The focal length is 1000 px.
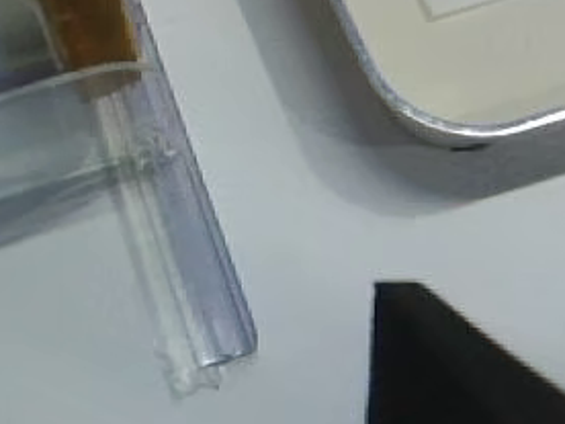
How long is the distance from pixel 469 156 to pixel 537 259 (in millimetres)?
34

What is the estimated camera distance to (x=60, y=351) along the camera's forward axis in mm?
274

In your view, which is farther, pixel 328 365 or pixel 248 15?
pixel 248 15

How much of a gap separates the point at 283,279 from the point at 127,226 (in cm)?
4.7

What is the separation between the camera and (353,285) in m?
0.285

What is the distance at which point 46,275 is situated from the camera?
0.281 metres

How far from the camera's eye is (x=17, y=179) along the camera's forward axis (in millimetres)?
292

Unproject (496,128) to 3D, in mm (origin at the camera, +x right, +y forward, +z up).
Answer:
(59, 288, 24)

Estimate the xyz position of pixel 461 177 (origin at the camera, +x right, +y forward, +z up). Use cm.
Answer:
(5.1, 29.8, 1.0)

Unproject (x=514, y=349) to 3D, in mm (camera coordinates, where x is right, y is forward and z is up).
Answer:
(60, 280, -36)

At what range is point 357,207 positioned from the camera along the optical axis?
29.3 cm

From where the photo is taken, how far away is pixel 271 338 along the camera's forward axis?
27.8 centimetres

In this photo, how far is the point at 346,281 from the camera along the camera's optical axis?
28.5cm

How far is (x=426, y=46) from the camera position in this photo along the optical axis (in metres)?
0.312

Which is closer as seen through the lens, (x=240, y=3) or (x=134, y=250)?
(x=134, y=250)

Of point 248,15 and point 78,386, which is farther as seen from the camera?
point 248,15

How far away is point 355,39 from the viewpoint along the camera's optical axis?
0.958ft

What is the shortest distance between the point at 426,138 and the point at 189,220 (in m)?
0.073

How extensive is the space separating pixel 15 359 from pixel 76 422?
0.080 feet

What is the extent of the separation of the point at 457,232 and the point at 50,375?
0.393 feet
